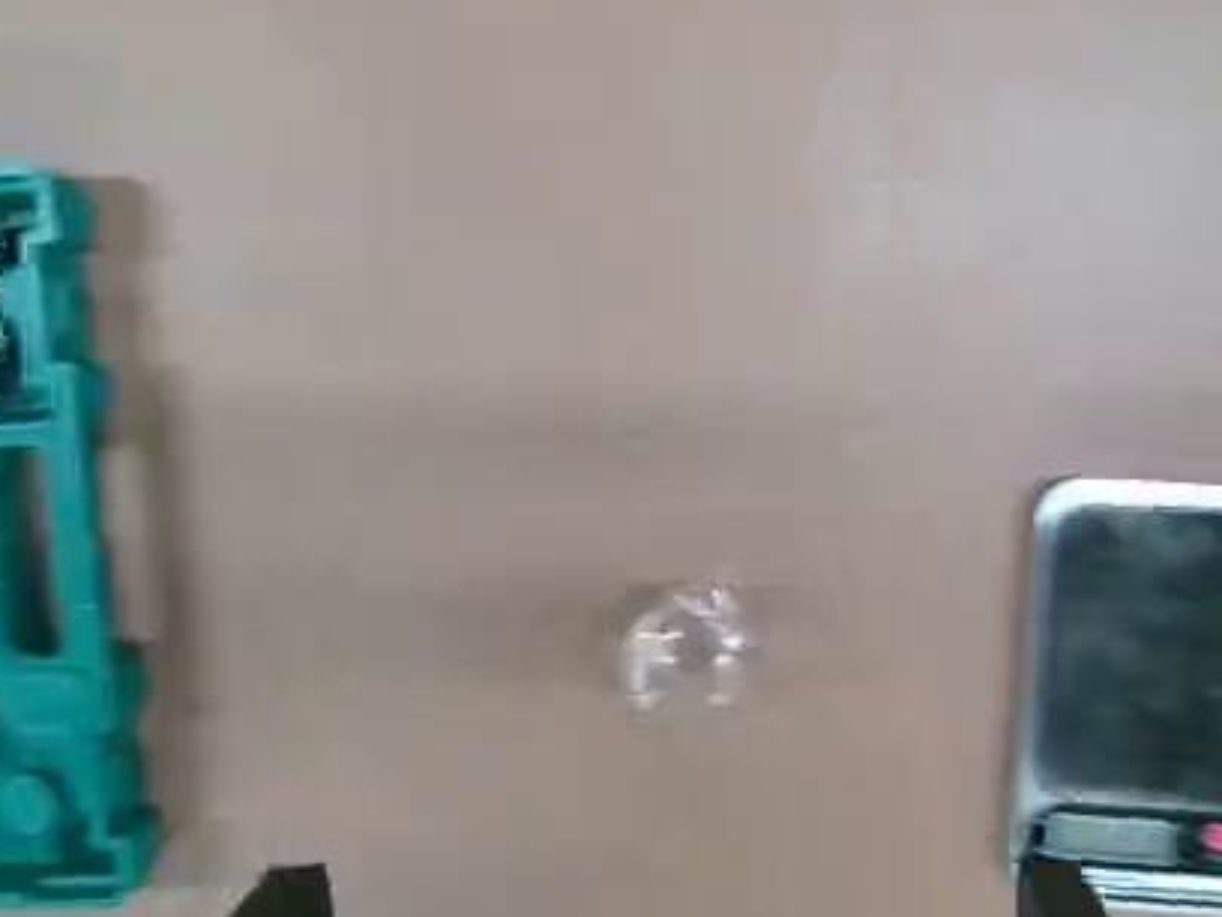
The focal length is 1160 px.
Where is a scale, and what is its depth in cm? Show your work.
Position in the image: (1196, 612)
Opposite edges: (1177, 910), (1209, 486)
Span in the image = sqrt((1209 - 1177)^2 + (910 - 486)^2) = 425 px
Physical span ≈ 20.2 cm
Depth = focal length * physical span / span in the image = 1160 * 20.2 / 425 = 55.1 cm
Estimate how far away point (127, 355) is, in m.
0.552
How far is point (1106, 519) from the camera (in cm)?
50.7
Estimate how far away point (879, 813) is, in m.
0.560
